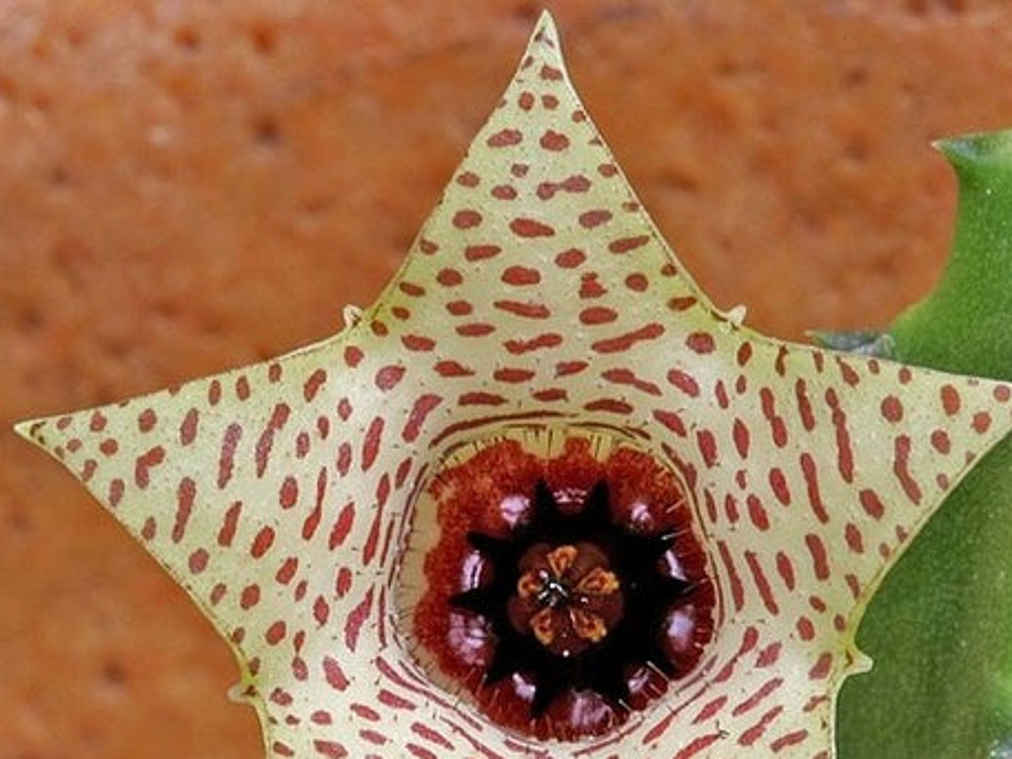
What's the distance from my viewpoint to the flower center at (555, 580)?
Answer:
14.7cm
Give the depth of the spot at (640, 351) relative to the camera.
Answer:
12.8cm
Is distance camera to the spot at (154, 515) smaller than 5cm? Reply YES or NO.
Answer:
NO
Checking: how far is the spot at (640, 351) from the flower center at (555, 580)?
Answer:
2.2cm
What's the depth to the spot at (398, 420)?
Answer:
13.1cm
